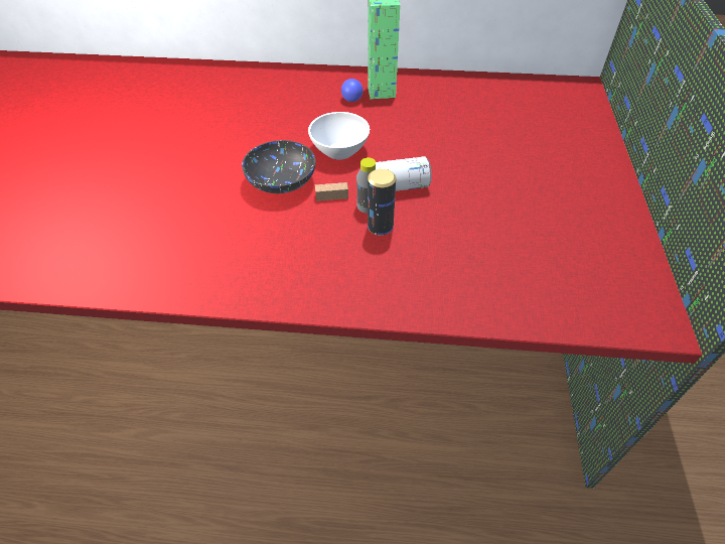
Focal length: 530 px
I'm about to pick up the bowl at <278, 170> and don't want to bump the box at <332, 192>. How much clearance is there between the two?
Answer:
About 0.7 inches.
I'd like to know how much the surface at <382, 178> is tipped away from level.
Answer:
About 1°.
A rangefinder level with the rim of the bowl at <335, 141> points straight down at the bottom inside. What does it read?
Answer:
About 2.3 inches.
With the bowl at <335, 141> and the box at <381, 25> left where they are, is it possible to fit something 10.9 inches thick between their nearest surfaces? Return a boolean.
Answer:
False
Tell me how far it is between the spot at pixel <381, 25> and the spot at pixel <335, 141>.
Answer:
About 11.5 inches.
